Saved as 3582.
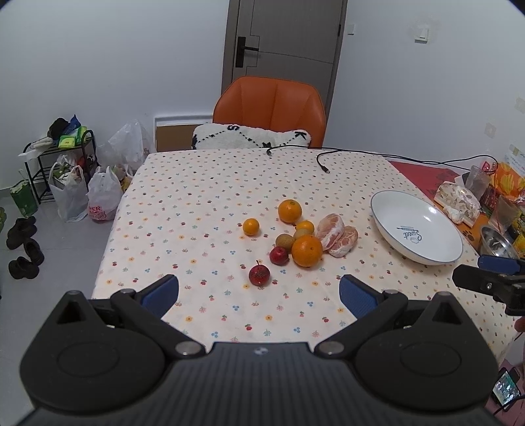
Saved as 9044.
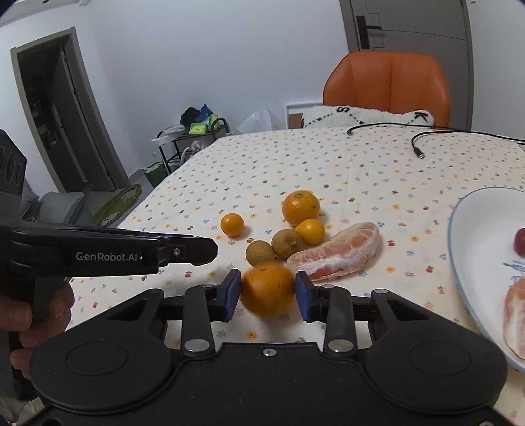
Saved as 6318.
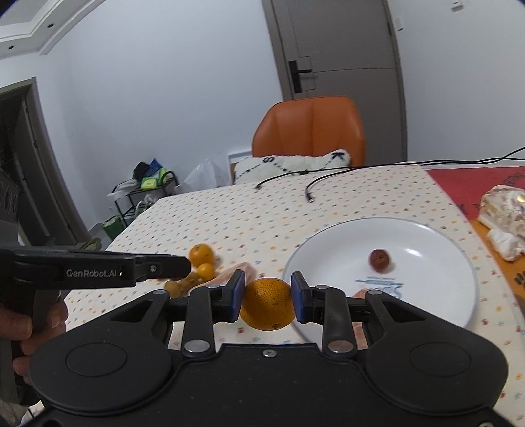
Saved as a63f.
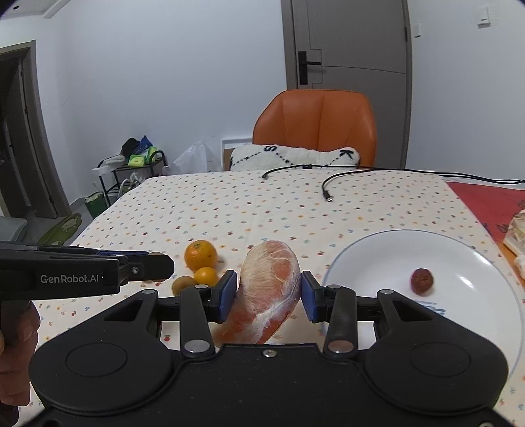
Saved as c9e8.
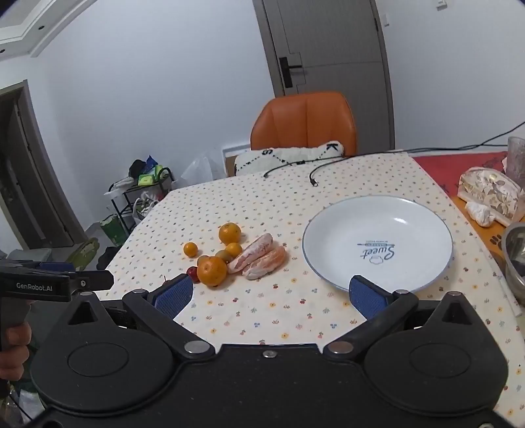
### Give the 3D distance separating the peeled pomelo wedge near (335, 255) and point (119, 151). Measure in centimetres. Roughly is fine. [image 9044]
It's about 289cm.

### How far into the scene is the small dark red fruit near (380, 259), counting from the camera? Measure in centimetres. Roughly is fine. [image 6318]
26cm or so.

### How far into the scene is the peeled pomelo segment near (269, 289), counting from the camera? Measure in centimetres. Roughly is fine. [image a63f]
It's about 12cm away.

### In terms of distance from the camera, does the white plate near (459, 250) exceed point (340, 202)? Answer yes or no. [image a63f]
no

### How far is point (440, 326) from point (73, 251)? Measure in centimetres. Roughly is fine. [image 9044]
Somewhere around 15cm.

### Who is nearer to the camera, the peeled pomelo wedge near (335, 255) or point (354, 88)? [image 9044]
I'd say the peeled pomelo wedge near (335, 255).

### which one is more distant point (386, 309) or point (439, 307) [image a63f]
Farther: point (439, 307)

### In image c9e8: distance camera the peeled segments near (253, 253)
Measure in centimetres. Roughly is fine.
Its depth is about 34cm.

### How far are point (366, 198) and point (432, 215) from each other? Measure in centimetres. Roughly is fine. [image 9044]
roughly 8cm

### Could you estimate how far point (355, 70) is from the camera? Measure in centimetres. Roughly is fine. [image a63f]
I'd estimate 136cm.

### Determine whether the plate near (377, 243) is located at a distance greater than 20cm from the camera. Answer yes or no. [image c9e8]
yes

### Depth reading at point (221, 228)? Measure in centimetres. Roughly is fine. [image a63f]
It's roughly 35cm from the lens.

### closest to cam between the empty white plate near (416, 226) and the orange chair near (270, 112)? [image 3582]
The empty white plate is in front.

